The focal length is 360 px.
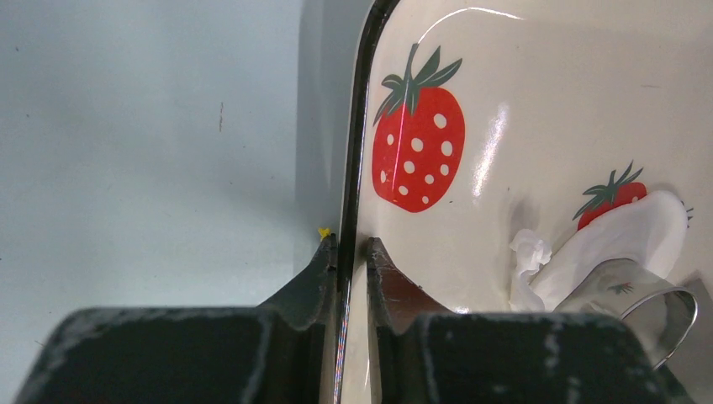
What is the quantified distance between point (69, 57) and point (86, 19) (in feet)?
0.038

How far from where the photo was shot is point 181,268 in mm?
135

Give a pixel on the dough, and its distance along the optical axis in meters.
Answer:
(626, 240), 0.199 meters

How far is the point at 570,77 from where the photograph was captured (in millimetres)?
152

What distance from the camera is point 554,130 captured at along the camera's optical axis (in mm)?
161

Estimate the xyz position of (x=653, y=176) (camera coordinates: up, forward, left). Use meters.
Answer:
(0.014, 0.192, -0.158)

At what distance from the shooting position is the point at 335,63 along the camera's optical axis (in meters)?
0.121

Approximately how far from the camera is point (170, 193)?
0.123 metres

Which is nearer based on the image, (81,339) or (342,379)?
(81,339)

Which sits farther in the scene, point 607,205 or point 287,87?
point 607,205

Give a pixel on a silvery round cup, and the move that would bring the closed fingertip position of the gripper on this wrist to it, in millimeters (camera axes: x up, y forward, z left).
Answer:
[643,295], offset (-27, 30, -144)

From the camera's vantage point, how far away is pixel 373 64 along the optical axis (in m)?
0.125

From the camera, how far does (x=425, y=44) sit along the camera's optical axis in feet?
0.420

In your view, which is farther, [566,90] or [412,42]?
[566,90]

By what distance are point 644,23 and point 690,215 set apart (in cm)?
13.1

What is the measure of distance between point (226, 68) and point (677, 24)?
7.49 inches

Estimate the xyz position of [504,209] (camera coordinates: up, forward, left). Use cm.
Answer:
(-0.4, 16.9, -6.8)

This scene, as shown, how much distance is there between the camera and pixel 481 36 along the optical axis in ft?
0.437

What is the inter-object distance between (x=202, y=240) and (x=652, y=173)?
22.4 centimetres
